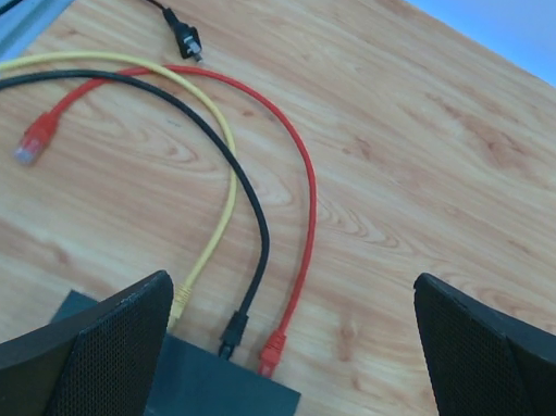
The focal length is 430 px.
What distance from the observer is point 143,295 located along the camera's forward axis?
0.402 ft

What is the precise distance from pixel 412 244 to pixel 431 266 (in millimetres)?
25

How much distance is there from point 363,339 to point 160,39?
1.020 ft

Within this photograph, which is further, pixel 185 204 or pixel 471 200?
pixel 471 200

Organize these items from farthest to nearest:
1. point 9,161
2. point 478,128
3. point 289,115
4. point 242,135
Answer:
1. point 478,128
2. point 289,115
3. point 242,135
4. point 9,161

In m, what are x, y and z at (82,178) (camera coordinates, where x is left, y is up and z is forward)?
(0.142, 0.021, 0.314)

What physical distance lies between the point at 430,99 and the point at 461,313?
396 millimetres

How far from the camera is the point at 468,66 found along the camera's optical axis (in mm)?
501

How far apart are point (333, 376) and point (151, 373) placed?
20.2 cm

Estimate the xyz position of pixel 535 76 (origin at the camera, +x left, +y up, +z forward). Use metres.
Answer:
(-0.331, 0.169, 0.533)

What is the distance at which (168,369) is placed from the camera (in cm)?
25.2

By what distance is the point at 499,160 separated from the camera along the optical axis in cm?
44.8

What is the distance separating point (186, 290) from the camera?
0.283 metres

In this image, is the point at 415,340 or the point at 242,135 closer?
the point at 415,340

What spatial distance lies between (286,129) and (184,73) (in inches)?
4.00

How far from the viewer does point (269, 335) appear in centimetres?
30.2

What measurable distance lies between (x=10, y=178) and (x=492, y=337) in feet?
1.038

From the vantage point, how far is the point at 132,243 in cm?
30.3

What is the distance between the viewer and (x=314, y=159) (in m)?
0.380

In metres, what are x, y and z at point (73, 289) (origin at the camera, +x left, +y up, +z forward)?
(0.134, -0.053, 0.280)

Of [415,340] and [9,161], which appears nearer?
[9,161]

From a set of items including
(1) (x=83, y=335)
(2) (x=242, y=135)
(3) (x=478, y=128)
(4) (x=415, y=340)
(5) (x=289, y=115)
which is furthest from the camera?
(3) (x=478, y=128)

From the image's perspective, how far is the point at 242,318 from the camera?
0.287 metres
